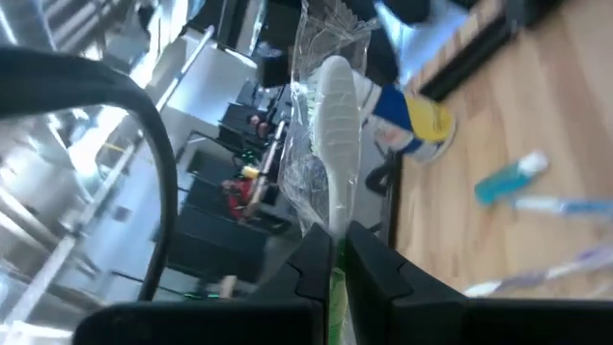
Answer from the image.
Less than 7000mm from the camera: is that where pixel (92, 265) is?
yes
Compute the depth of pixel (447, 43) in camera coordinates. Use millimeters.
688mm
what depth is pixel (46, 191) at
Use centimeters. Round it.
327cm
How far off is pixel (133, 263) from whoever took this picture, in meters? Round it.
3.74m
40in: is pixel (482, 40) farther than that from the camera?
no
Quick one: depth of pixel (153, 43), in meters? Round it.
3.82m
